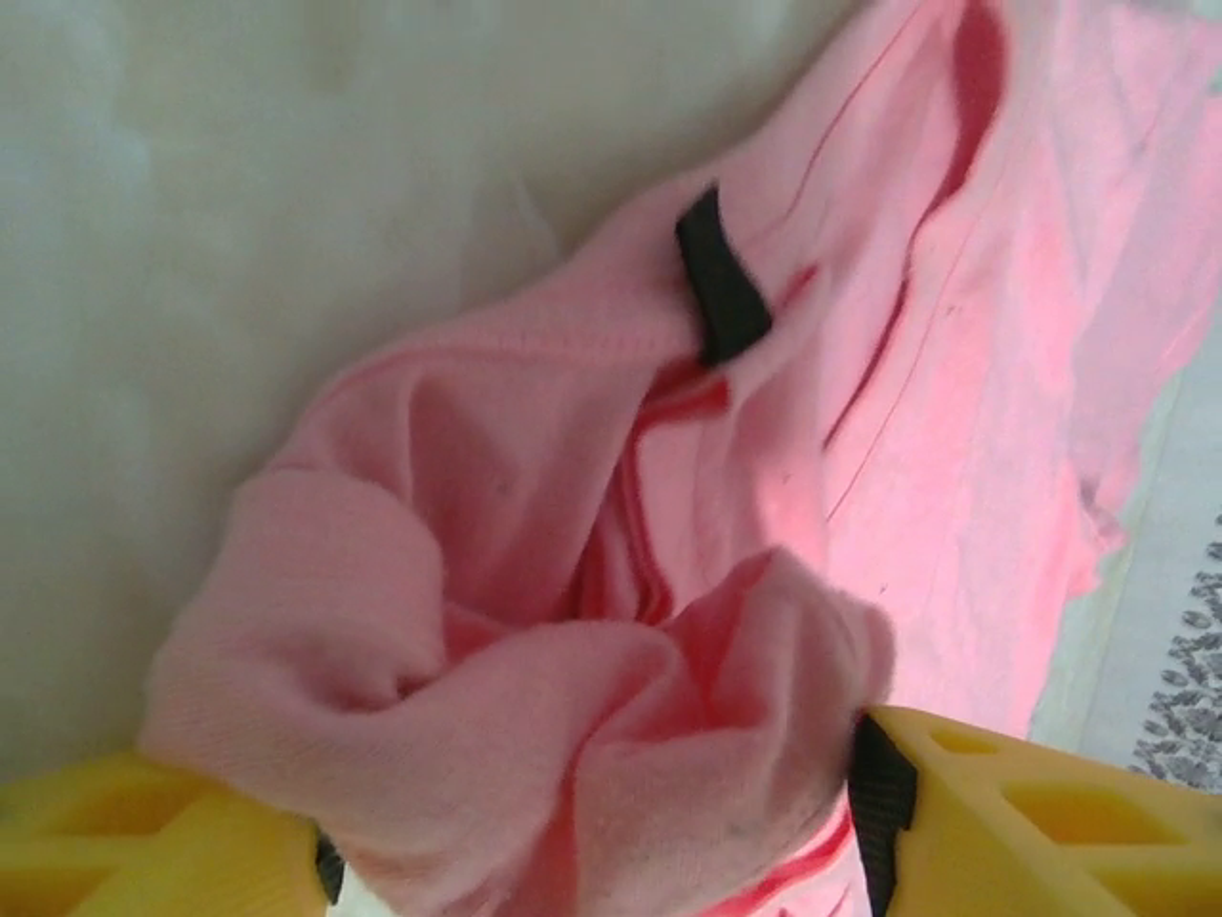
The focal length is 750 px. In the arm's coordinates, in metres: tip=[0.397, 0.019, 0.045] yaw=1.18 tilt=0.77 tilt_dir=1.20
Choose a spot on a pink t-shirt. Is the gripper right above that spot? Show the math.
Pink t-shirt: at (592, 663)
Going straight down, the gripper lands at: (604, 739)
Error right in the image ≈ -0.003 m
Error up in the image ≈ 0.015 m
Image right, in the arm's axes = (cos(yaw), sin(yaw)) = (cos(1.18), sin(1.18)) = (0.381, 0.925)
Image up, in the arm's axes = (-sin(yaw), cos(yaw)) = (-0.925, 0.381)
Move = error right × image right + error up × image up = -0.003 × (0.381, 0.925) + 0.015 × (-0.925, 0.381) = (-0.015, 0.003) m
Goal = tip + move = (0.397, 0.019) + (-0.015, 0.003) = (0.382, 0.022) m
Distance to move = √((-0.015)² + 0.003²) = 0.015 m
Lined up (within 0.02 m)? 0.015 < 0.02, so yes
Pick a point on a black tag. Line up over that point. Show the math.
Black tag: at (736, 316)
Going straight down, the gripper lands at: (604, 739)
Error right in the image ≈ 0.039 m
Error up in the image ≈ 0.045 m
Image right, in the arm's axes = (cos(yaw), sin(yaw)) = (cos(1.18), sin(1.18)) = (0.381, 0.925)
Image up, in the arm's axes = (-sin(yaw), cos(yaw)) = (-0.925, 0.381)
Move = error right × image right + error up × image up = 0.039 × (0.381, 0.925) + 0.045 × (-0.925, 0.381) = (-0.027, 0.053) m
Goal = tip + move = (0.397, 0.019) + (-0.027, 0.053) = (0.370, 0.072) m
Distance to move = √((-0.027)² + 0.053²) = 0.059 m
Lined up before moving (within 0.02 m)? 0.059 ≥ 0.02, so no
